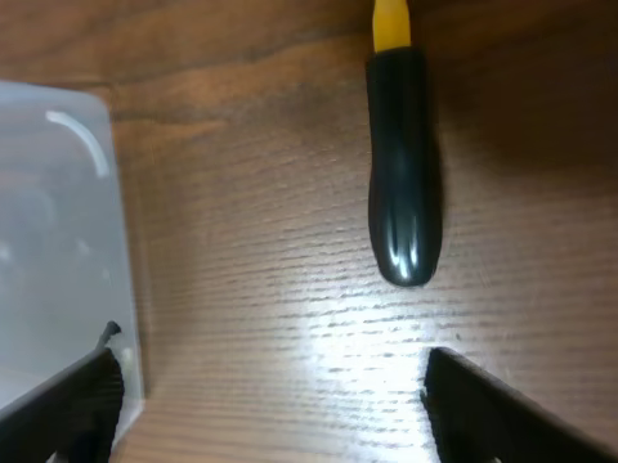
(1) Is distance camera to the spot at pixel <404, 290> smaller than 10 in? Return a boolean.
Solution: True
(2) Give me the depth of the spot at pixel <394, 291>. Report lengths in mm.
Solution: 161 mm from the camera.
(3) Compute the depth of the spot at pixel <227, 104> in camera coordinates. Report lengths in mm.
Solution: Somewhere near 158 mm.
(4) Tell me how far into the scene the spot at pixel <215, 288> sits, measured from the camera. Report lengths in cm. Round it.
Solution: Looks like 18 cm.
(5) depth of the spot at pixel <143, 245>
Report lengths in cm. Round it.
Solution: Looks like 19 cm.
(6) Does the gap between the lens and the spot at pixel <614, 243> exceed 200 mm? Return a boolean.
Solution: False
